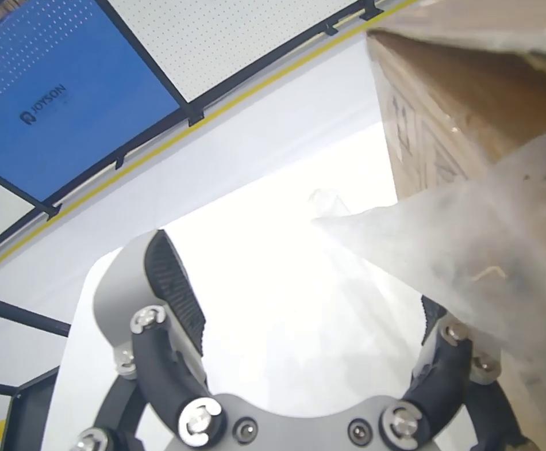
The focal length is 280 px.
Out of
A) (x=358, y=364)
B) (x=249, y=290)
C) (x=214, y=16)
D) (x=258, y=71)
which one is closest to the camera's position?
(x=358, y=364)

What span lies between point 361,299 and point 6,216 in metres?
3.080

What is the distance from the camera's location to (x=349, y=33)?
1901 mm

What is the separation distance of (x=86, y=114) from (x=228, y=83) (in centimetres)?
101.0

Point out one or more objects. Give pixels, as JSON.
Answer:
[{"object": "box", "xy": [444, 120]}]

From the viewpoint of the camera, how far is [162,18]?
1736mm

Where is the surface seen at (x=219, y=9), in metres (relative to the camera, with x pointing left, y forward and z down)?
(0.338, 1.763, -1.352)

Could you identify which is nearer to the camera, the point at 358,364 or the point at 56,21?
the point at 358,364

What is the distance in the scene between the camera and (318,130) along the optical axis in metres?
1.423

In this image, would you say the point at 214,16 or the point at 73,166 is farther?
the point at 73,166

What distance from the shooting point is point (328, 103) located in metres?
1.521

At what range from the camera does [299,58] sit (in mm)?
1997

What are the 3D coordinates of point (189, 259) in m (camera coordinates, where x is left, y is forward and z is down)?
(0.101, 0.343, 0.041)

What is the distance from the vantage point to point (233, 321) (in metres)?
0.263

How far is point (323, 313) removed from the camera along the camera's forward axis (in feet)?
0.739

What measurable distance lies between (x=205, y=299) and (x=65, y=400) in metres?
0.205

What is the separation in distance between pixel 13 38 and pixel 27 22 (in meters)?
0.134

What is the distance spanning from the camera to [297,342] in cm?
22.2
